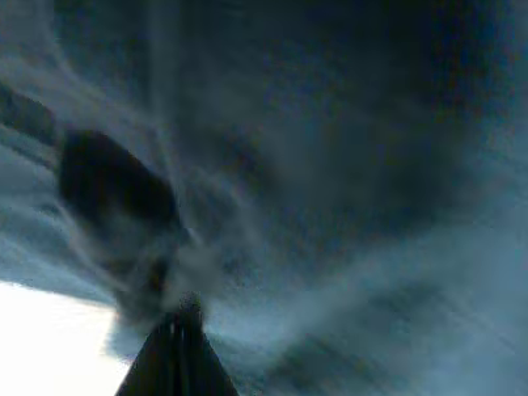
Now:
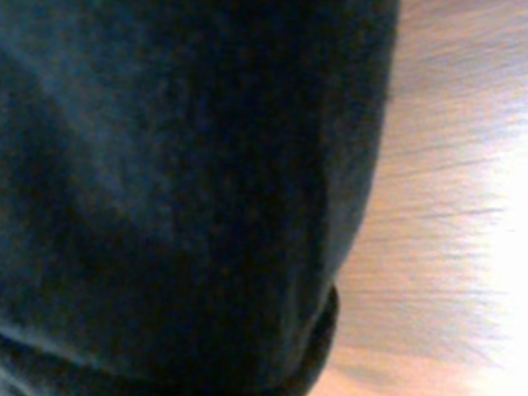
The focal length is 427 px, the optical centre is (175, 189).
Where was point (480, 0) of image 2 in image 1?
out of view
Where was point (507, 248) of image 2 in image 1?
out of view
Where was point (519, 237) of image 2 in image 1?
out of view
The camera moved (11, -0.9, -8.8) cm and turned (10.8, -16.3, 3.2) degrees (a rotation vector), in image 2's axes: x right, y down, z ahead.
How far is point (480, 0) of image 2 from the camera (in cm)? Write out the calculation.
In image 1: out of view, so can't triangulate
Depth ≈ 7.0 cm
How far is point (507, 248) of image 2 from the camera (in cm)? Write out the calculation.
In image 1: out of view, so can't triangulate
Depth ≈ 8.8 cm
